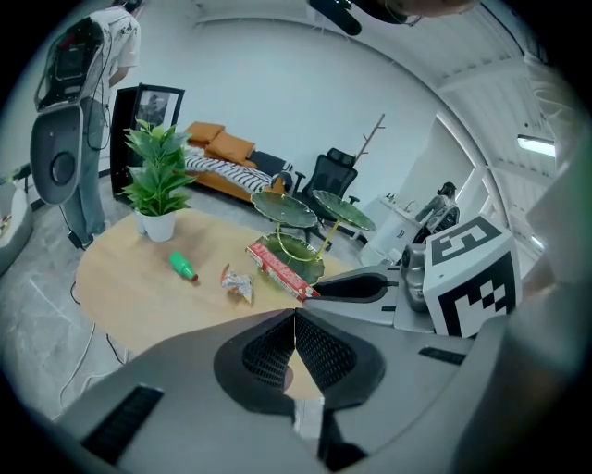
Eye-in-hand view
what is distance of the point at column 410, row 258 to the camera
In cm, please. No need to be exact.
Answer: 11
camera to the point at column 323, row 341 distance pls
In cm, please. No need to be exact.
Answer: 7
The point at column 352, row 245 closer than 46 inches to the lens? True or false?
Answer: False
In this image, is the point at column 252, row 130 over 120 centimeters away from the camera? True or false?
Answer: True
